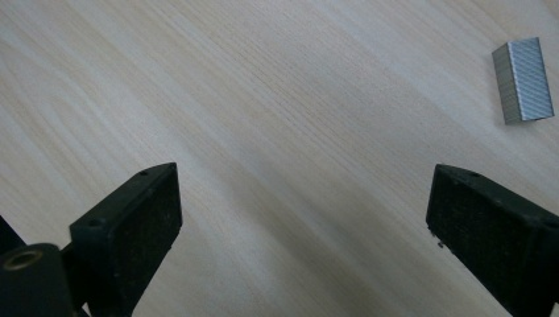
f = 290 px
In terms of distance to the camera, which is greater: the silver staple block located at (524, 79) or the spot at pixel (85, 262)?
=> Checking the silver staple block located at (524, 79) against the spot at pixel (85, 262), the farther from the camera turns out to be the silver staple block located at (524, 79).
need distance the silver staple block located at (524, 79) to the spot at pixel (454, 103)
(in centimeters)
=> distance from the silver staple block located at (524, 79) to the spot at pixel (454, 103) is roughly 2.6 centimeters
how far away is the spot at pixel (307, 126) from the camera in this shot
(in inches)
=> The distance from the camera to the spot at pixel (307, 126) is 5.4 inches.
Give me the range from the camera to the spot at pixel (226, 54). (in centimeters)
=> The range from the camera to the spot at pixel (226, 54) is 14.4 centimeters.
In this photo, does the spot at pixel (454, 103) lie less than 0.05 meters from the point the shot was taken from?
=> nope
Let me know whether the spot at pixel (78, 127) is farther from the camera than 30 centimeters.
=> nope
